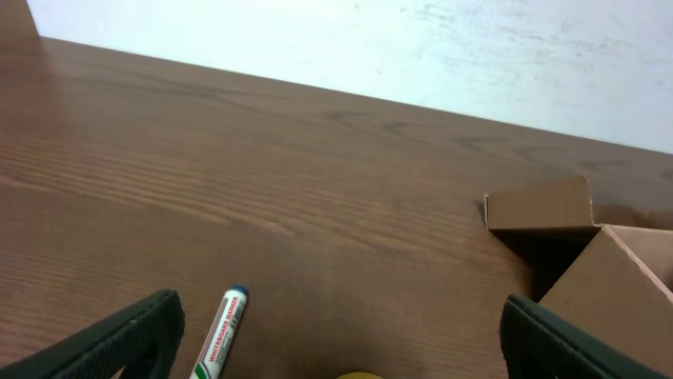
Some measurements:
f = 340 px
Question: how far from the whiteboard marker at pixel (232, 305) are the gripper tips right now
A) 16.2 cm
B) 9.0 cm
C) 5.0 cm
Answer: A

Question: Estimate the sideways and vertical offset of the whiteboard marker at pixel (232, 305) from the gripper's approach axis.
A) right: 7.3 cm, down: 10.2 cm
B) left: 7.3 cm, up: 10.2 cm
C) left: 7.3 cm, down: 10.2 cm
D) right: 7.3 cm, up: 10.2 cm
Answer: C

